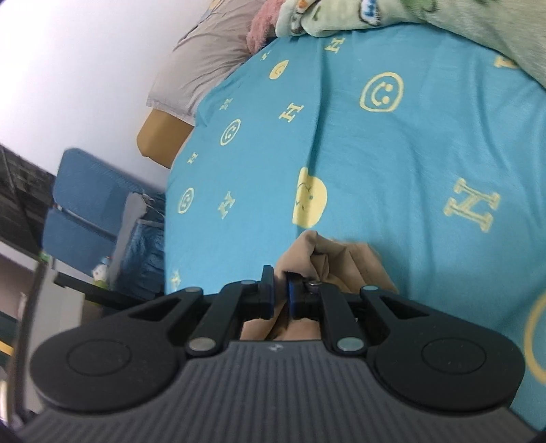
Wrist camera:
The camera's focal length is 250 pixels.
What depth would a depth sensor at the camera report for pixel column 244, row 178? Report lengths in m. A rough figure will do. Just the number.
0.43
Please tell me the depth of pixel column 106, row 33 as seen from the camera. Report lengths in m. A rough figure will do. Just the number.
0.69
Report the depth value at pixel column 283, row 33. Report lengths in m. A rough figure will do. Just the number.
0.53
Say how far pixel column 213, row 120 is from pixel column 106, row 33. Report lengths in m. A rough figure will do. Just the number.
0.73
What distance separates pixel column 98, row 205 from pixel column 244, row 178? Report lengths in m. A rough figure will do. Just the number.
1.12
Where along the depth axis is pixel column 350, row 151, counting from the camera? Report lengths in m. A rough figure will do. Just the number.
0.29
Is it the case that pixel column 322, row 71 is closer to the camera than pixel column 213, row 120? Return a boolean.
true
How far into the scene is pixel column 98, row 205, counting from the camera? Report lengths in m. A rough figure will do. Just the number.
1.10
